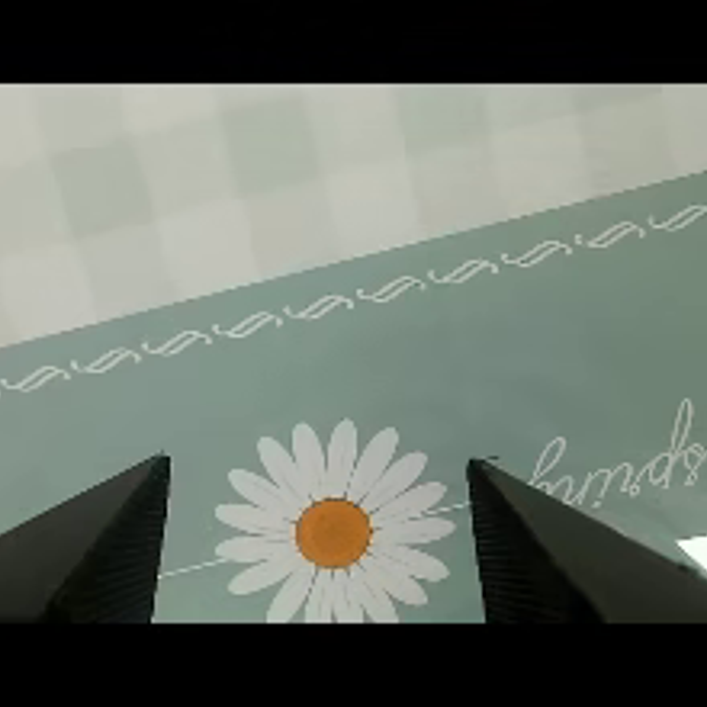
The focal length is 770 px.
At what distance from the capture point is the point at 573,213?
36.2cm

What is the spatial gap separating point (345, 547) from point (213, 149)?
202 mm

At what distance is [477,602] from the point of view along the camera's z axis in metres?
0.396

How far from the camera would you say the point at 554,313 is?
37.1 cm

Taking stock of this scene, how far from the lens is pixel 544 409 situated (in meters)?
0.379

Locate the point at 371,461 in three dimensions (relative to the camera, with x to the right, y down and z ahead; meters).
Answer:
(0.009, 0.053, 0.379)

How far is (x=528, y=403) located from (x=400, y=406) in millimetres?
63

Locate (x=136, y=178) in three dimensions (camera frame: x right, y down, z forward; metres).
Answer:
(-0.098, -0.079, 0.347)

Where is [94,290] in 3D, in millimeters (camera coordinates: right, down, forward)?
(-120, -29, 356)

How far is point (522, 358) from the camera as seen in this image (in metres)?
0.374

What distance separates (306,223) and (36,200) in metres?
0.123

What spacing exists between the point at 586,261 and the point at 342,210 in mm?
117

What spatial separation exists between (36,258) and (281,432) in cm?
13.9

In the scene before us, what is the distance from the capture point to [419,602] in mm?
394

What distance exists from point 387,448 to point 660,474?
13.8 cm

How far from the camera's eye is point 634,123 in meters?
0.356

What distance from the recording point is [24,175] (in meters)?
0.344

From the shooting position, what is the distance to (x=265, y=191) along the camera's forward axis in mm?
352
